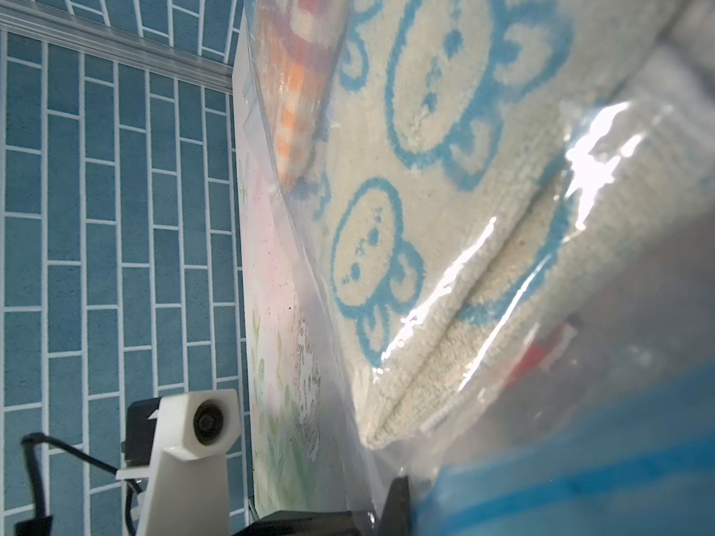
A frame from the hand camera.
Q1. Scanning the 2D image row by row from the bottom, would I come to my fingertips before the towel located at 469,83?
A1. Yes.

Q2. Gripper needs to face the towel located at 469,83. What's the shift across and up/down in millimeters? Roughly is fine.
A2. I'd say 18 mm right and 98 mm up.

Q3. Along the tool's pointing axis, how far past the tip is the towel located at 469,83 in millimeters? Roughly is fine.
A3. 47 mm more.

